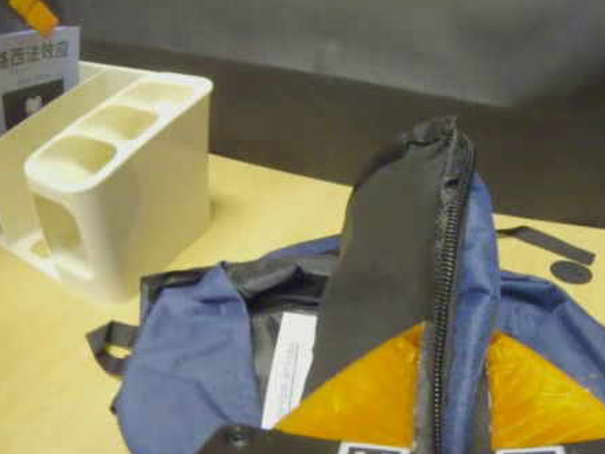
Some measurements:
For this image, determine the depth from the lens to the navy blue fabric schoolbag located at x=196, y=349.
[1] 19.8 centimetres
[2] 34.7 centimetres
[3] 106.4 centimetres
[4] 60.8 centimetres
2
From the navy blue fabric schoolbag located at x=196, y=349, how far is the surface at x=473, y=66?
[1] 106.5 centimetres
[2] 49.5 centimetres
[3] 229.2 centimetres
2
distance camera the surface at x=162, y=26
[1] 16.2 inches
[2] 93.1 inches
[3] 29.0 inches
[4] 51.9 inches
3
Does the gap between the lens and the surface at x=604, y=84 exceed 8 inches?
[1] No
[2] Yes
2
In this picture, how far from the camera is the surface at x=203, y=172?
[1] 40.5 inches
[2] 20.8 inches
2
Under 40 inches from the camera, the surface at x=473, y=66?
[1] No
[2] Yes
2
